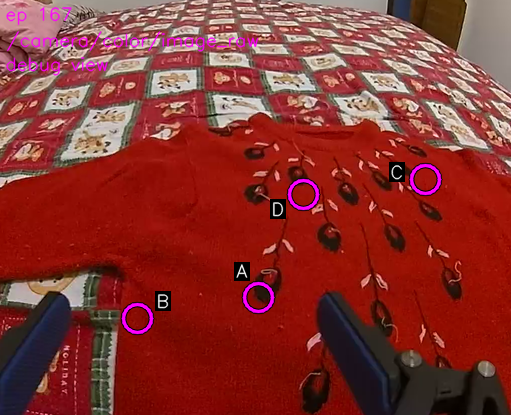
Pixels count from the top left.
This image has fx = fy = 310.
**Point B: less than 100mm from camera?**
No.

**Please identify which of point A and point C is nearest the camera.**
point A

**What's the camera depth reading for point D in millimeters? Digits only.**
284

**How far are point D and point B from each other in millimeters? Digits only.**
179

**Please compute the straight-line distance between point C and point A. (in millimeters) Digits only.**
241

